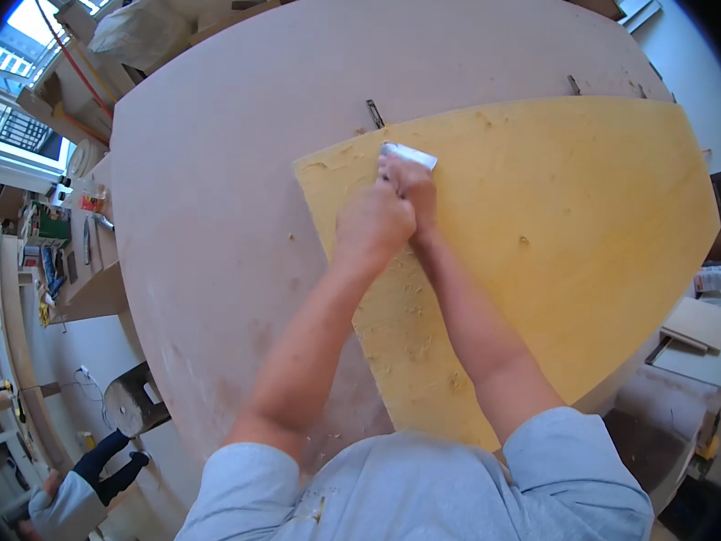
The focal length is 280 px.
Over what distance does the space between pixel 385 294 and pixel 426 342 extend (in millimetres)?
112

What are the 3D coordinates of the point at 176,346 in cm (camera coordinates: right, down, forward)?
(-37.2, 15.4, 46.4)

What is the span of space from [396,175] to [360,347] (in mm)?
284

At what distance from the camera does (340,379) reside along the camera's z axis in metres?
0.48

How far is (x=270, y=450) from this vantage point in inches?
8.71

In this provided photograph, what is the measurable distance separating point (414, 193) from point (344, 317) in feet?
0.66

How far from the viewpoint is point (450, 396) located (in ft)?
1.52

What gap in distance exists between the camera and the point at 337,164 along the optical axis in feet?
1.50

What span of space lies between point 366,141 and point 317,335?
354 millimetres

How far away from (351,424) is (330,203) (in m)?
0.41

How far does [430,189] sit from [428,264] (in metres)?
0.11

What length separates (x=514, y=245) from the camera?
18.25 inches

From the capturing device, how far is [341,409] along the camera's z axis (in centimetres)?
47.5

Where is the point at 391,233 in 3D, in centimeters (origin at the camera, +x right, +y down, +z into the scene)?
(3.5, -4.3, 32.0)

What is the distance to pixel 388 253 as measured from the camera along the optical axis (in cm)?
31.8

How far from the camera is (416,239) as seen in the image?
0.39 m

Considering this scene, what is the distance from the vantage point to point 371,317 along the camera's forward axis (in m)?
0.46

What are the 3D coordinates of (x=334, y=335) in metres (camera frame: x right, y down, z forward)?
(-0.028, 0.071, 0.299)
